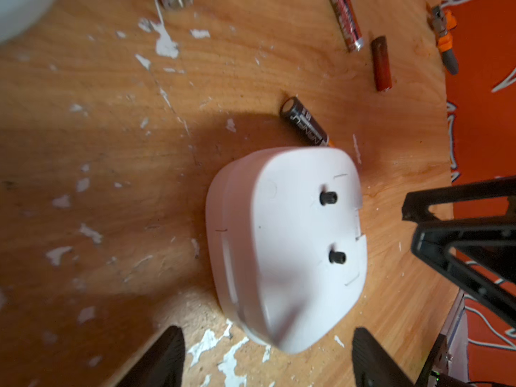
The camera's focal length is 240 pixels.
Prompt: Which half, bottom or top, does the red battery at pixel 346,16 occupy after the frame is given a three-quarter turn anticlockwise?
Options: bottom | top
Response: bottom

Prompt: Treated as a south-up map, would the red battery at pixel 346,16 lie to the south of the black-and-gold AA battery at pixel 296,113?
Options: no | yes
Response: yes

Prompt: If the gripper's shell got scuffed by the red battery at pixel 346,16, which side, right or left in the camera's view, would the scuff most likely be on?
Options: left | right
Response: right

